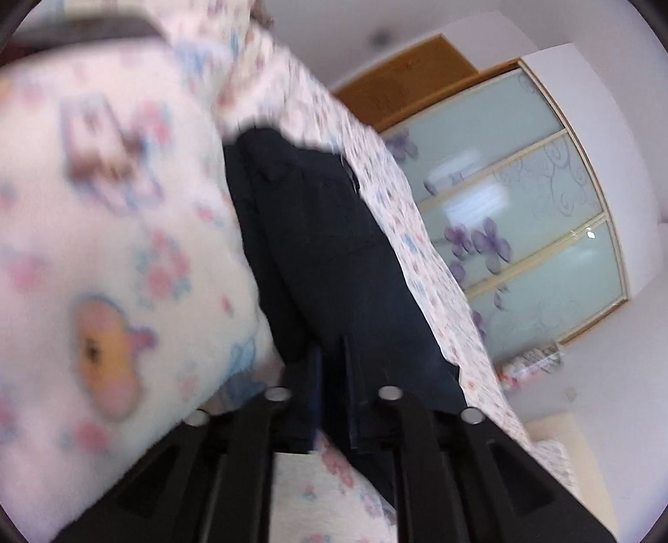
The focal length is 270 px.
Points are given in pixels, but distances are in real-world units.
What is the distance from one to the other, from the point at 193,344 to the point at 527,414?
224.8cm

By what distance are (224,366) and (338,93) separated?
3.369m

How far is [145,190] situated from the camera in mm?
64

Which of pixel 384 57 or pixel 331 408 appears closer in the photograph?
pixel 331 408

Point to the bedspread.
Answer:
(94, 236)

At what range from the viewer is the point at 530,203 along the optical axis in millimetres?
1772

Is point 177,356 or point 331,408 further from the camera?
point 331,408

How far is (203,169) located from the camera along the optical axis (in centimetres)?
9.4

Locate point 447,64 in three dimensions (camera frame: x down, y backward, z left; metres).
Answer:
(-2.330, -2.138, -1.279)

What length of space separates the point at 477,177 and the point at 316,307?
2305mm

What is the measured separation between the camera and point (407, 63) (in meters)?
2.323

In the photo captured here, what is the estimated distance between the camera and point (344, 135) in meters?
0.497

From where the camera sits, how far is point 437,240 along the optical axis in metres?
2.139

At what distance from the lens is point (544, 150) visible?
1.617 metres

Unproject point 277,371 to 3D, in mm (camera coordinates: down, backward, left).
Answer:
(45, -113, 26)

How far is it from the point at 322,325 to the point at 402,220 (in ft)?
1.955

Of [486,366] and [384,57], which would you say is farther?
[384,57]

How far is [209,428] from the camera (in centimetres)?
5.9

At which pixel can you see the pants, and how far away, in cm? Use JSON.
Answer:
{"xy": [316, 236], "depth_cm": 16.0}
